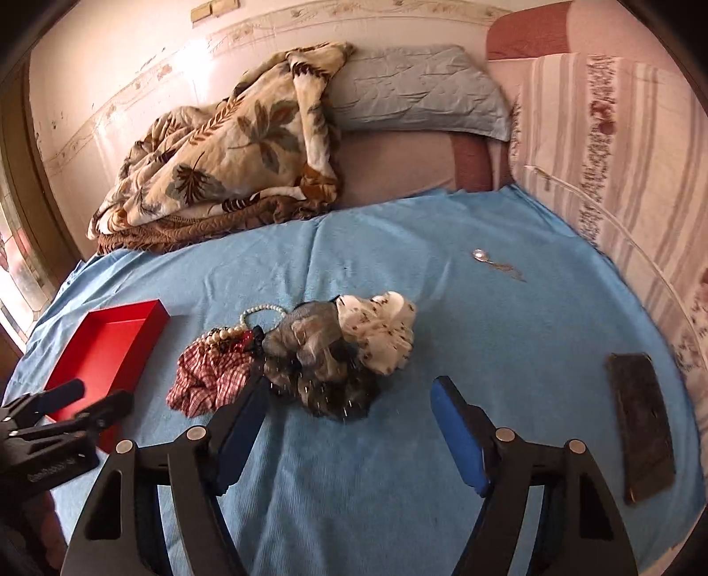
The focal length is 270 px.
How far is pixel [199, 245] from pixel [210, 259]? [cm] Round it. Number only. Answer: 10
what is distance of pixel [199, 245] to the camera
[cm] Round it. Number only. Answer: 53
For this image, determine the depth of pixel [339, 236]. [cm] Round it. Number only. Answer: 44
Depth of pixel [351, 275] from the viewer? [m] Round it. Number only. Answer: 0.35
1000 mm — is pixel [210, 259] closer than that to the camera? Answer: yes
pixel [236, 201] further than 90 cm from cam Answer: no
